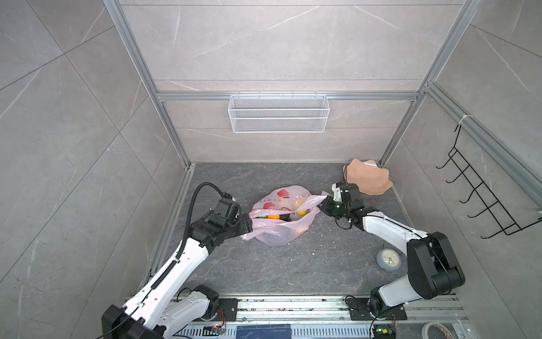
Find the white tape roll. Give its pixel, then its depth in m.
(425, 328), 0.702 m
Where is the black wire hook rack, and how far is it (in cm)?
(491, 203), 64.7 cm
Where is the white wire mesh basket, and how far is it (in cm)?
(305, 117), 95.1 cm
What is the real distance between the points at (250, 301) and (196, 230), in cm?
43.8
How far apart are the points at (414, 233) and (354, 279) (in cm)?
41.4
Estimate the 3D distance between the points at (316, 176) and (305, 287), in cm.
58.7
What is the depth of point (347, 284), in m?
0.810
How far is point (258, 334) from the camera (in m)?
0.697
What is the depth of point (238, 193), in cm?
108.9
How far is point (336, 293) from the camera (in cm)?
79.7
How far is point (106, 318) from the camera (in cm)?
38.4
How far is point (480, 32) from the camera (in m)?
0.685
